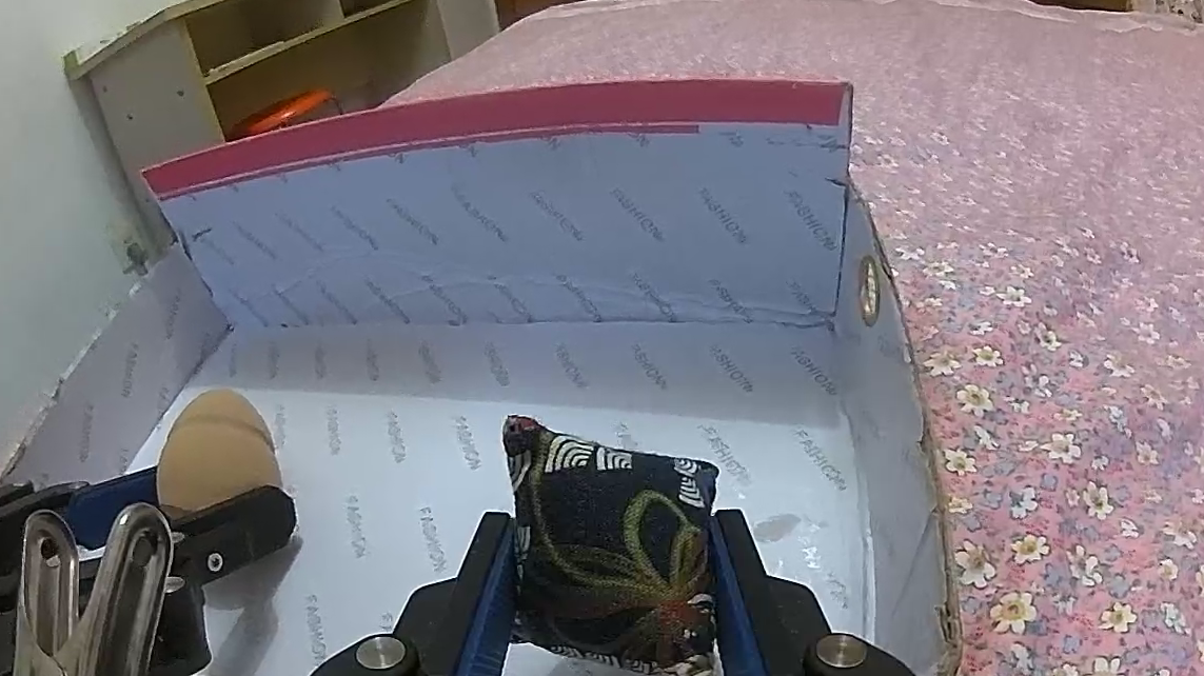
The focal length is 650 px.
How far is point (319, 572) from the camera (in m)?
0.17
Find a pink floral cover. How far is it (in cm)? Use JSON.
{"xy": [1159, 457], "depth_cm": 15.2}
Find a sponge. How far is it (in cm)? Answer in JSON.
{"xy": [217, 453], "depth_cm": 16.3}
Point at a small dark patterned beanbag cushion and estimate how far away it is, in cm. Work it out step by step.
Pixel: (609, 538)
Edge pixels: (515, 547), (706, 550)
Apparent span = sqrt((706 - 515)^2 + (550 - 547)^2) = 191 px
Physical span ≈ 3.3 cm
Depth = focal length * physical span / apparent span = 650 * 3.3 / 191 = 11.2 cm
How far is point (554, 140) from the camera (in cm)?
18.4
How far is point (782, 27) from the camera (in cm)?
64.6
